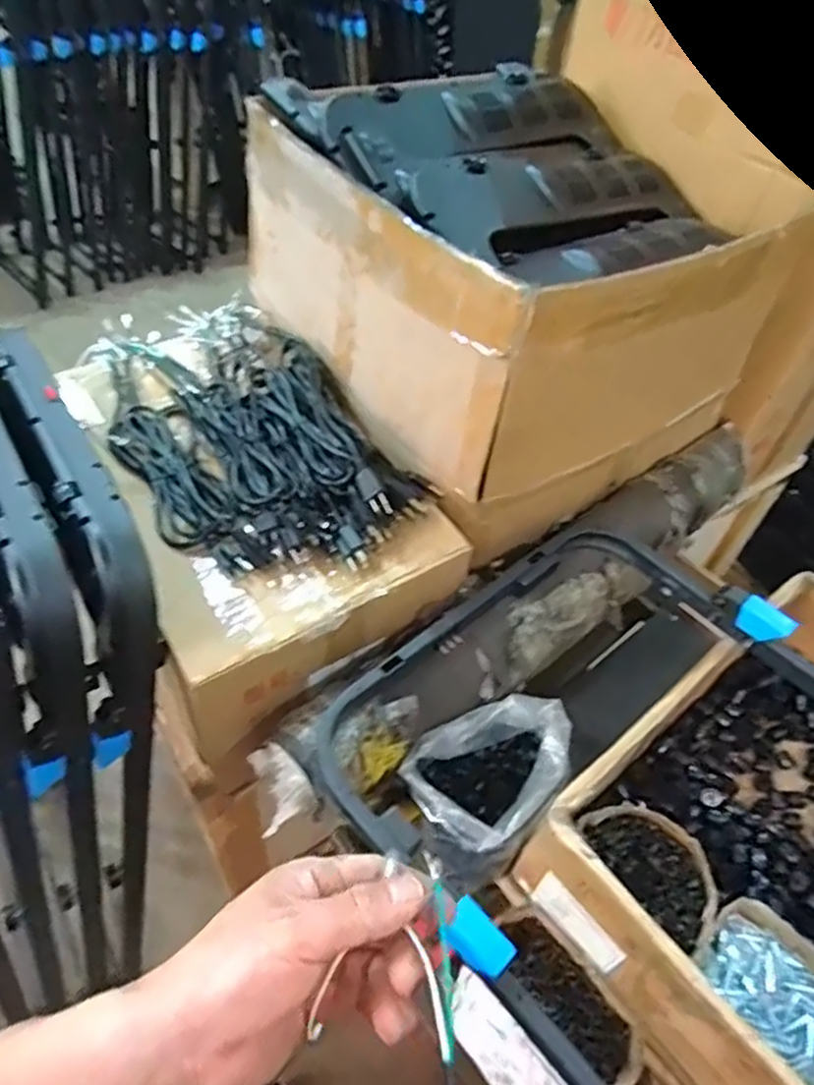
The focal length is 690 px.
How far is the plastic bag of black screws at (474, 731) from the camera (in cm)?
78.6
